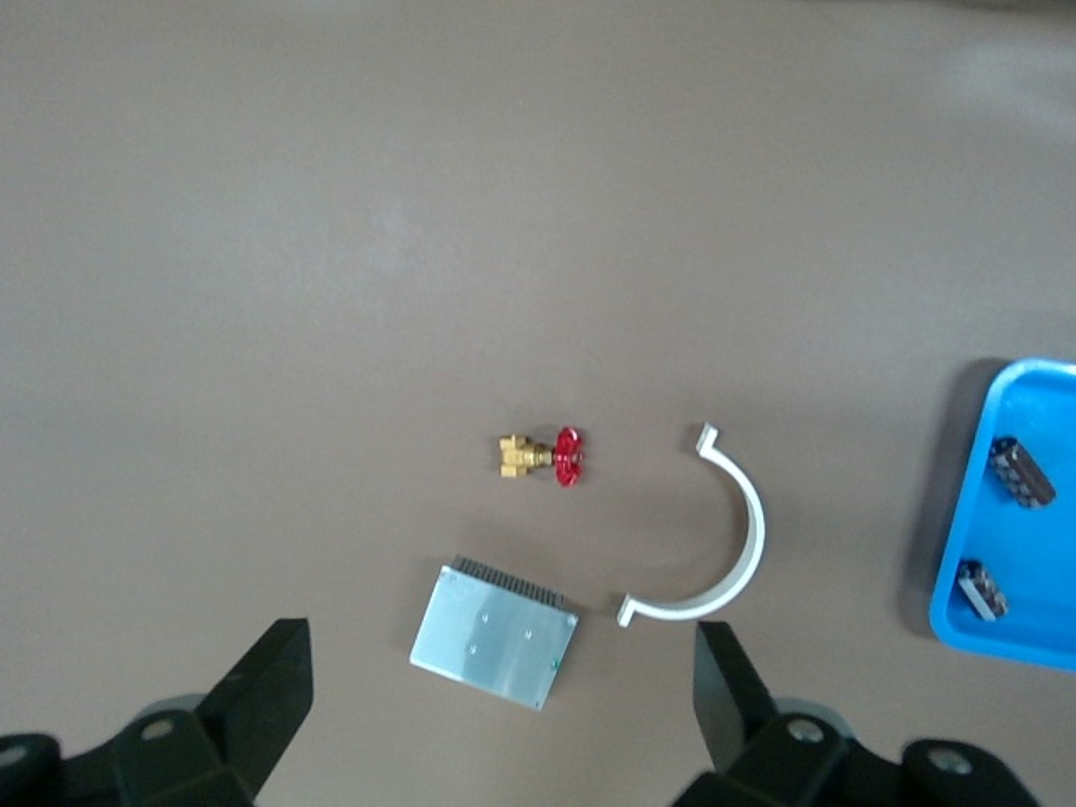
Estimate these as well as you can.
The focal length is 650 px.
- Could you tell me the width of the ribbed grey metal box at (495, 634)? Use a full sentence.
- To fit around the ribbed grey metal box at (495, 634), the fingers should spread 12.9 centimeters.
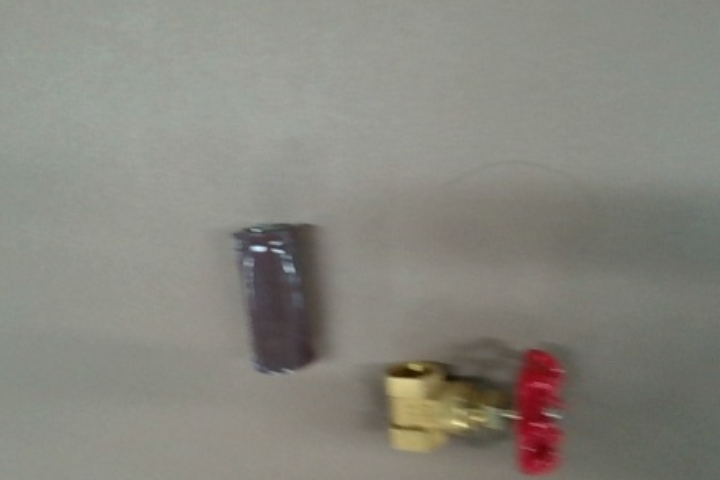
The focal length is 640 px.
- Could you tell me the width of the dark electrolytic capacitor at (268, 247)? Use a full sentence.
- To fit around the dark electrolytic capacitor at (268, 247), the fingers should spread 2.5 centimeters.
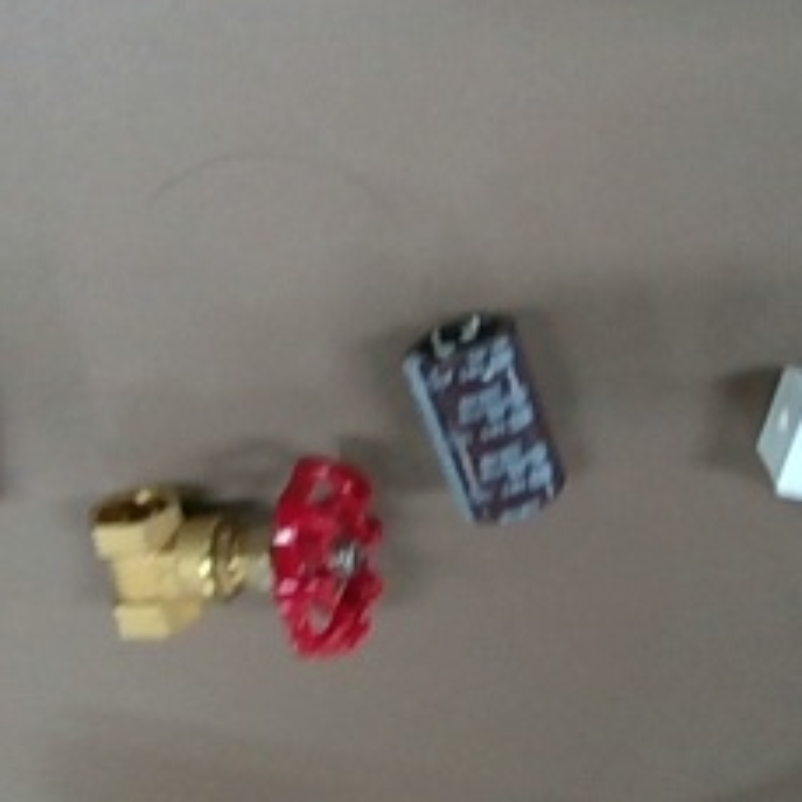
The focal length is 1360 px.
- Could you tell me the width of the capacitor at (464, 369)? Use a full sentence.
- To fit around the capacitor at (464, 369), the fingers should spread 2.8 centimeters.
